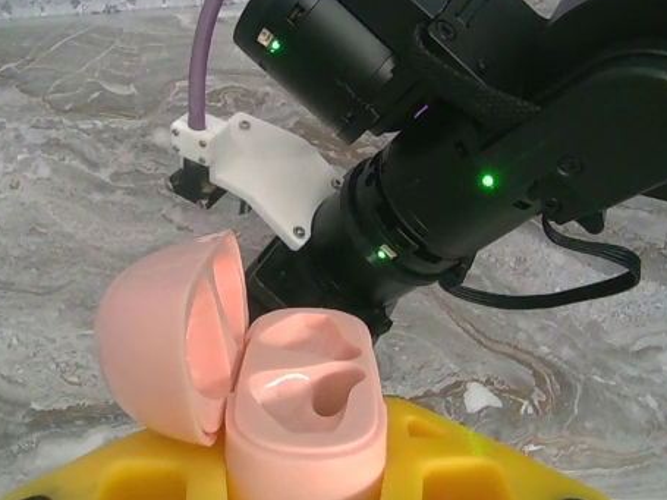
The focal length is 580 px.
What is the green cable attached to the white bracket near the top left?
The cable is purple, not green.

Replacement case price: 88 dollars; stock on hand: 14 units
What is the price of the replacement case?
88 dollars

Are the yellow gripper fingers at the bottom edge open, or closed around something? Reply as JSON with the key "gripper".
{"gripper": "closed around something"}

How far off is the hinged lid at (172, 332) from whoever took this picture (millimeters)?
Maybe 69 millimeters.

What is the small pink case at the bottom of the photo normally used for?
Storing and charging wireless earbuds

